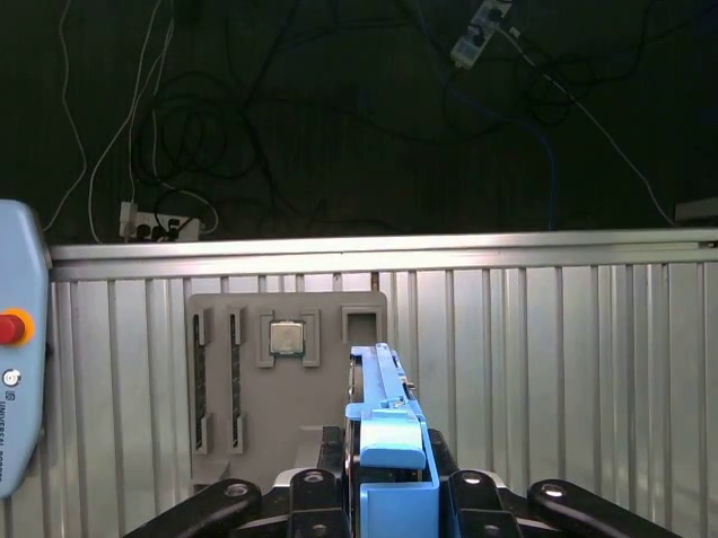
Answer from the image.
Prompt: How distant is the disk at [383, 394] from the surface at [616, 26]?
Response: 1603 mm

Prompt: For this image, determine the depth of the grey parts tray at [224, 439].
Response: 462 mm

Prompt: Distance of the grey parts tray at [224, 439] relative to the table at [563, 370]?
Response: 373 mm

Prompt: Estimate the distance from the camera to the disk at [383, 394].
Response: 163 mm

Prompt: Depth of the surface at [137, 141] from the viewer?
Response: 1307 mm

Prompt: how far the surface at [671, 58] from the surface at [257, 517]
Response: 1723 mm

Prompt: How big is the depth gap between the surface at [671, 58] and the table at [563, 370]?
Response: 859 mm

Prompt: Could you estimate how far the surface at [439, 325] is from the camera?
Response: 482 mm

